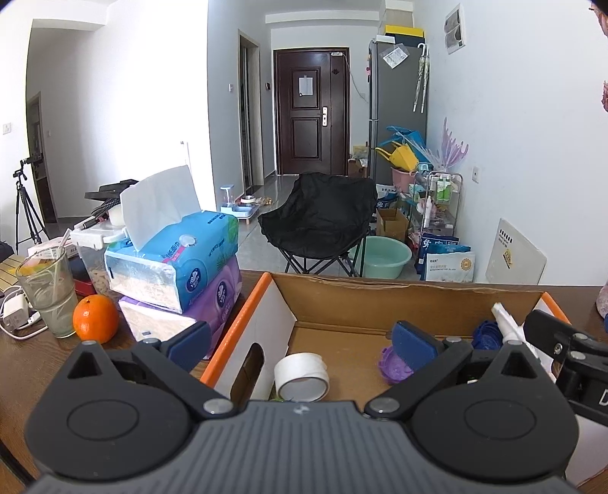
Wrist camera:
Does the camera see the spot at pixel 495,192 at a greater distance than the spot at pixel 151,37?
A: Yes
B: No
B

The spot at pixel 151,37 to the spot at pixel 163,110, how far?
A: 0.8 m
B: 0.2 m
C: 0.1 m
D: 0.4 m
A

For this image, is the camera closer to the spot at pixel 457,213 or not, when compared with the spot at pixel 163,110?
A: No
B: Yes
B

